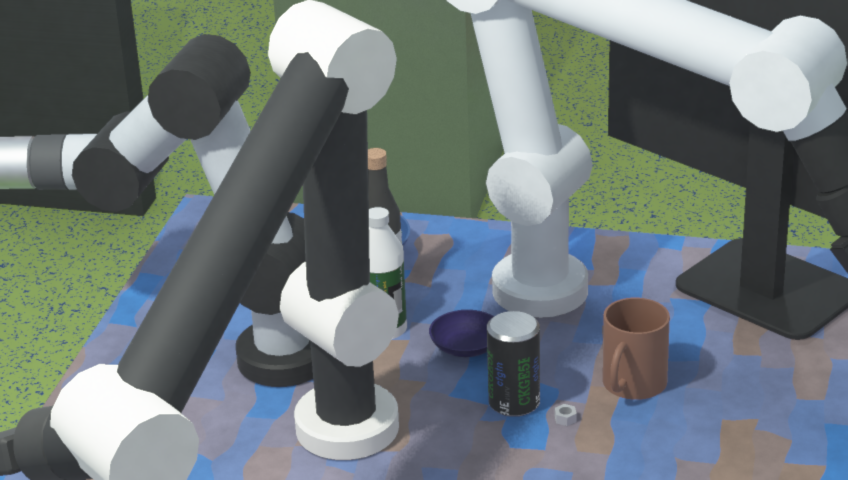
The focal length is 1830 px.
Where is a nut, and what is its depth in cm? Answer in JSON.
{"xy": [565, 415], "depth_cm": 230.3}
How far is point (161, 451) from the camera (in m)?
1.71
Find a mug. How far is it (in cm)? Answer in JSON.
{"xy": [635, 348], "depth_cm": 230.8}
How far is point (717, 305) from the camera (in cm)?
251.9
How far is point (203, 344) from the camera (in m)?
1.79
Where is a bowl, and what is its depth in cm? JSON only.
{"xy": [461, 332], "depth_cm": 248.7}
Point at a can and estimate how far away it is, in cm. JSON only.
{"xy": [513, 363], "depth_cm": 228.0}
